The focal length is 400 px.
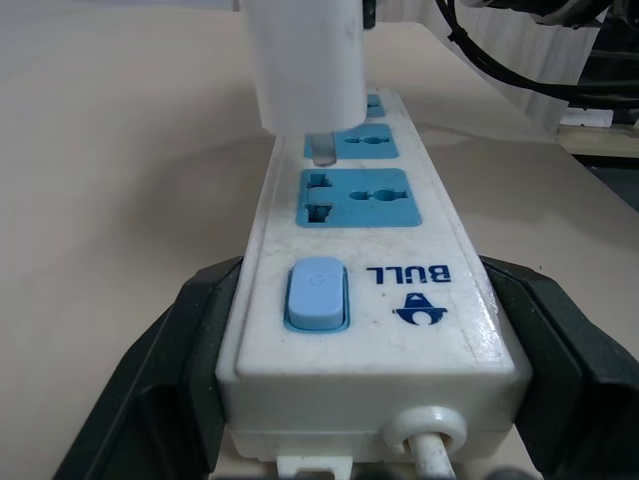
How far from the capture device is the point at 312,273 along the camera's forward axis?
3.22 inches

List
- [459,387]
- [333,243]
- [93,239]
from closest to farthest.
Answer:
[459,387] → [333,243] → [93,239]

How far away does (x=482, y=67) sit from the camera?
0.252 metres

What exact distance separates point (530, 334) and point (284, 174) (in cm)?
8.6

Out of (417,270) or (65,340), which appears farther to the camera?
(65,340)

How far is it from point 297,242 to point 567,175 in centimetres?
19.4

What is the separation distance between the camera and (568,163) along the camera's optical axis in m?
0.232

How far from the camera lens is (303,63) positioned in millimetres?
73

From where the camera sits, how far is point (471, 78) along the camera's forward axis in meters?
0.354

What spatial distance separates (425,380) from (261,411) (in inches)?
1.20

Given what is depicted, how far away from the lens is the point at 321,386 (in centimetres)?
6.9

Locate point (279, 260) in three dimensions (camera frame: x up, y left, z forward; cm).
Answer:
(-0.4, 0.9, 9.0)

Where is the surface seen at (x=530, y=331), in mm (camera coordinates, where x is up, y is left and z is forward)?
(-16, -38, 70)

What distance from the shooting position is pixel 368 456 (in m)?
0.083

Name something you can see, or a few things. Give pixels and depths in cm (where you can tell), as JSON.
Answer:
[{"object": "blue rocker switch", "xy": [317, 295], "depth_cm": 7.7}, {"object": "thin white cord", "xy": [431, 455]}, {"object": "white charger", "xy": [304, 65], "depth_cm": 7.3}]

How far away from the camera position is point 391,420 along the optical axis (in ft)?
0.244

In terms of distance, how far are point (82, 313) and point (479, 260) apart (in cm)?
11.7

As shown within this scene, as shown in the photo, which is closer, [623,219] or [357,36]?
[357,36]
